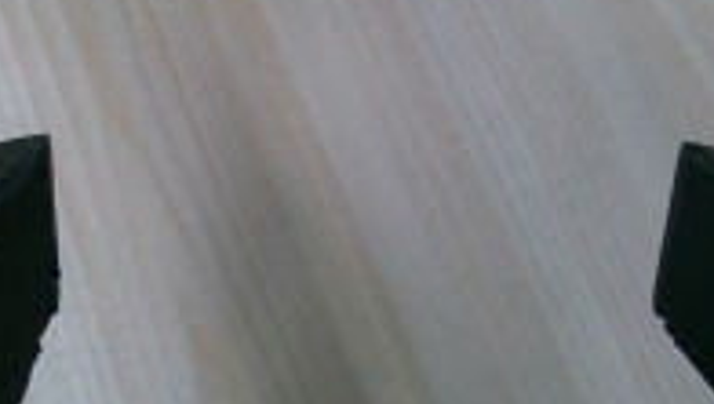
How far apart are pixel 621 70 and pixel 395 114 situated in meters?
0.051

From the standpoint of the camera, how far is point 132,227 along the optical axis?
0.164m

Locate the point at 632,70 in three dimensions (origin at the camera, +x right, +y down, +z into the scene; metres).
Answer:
(0.060, -0.029, 0.178)

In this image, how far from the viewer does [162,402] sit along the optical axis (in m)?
0.161

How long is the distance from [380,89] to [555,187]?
0.139ft

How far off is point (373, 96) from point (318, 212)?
2.8cm

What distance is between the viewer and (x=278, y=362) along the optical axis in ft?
0.539

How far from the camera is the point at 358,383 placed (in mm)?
166

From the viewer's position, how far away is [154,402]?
161 millimetres

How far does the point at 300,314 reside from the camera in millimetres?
166

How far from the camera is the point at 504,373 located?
0.554 feet

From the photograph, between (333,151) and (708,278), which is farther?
(333,151)

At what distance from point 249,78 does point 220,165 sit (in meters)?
0.020

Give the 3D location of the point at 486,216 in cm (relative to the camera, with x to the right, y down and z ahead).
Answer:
(2.7, 0.3, 17.1)

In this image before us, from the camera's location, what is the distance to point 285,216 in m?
0.167

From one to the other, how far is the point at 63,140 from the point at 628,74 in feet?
0.405

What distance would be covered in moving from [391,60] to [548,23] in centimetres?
3.6

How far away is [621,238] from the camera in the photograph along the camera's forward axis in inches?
6.84

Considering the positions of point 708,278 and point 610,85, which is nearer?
point 708,278

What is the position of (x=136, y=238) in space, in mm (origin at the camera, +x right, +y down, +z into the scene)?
(-46, 8, 164)
